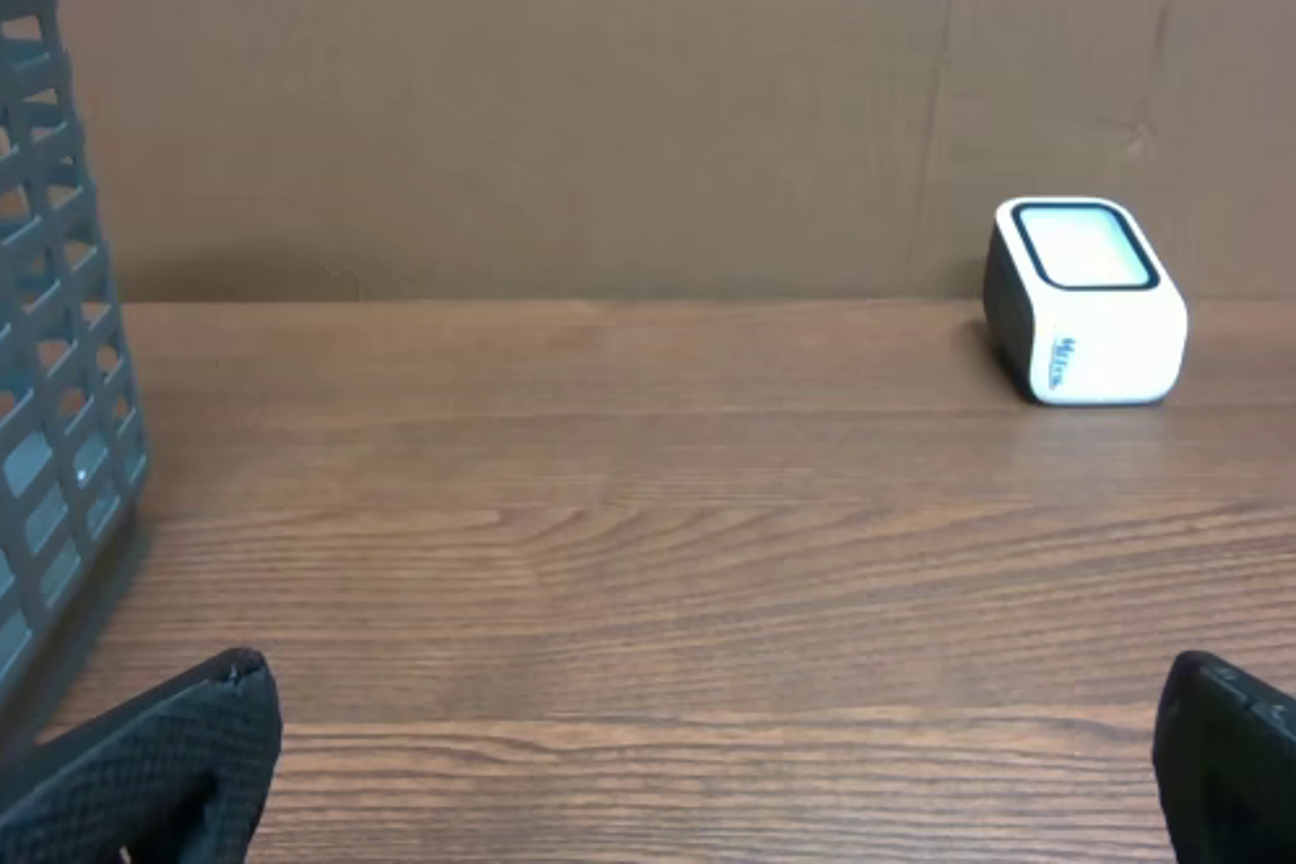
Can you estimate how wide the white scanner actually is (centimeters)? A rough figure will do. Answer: It's about 11 centimeters across.
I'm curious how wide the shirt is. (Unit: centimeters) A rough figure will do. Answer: I can't spot any shirt.
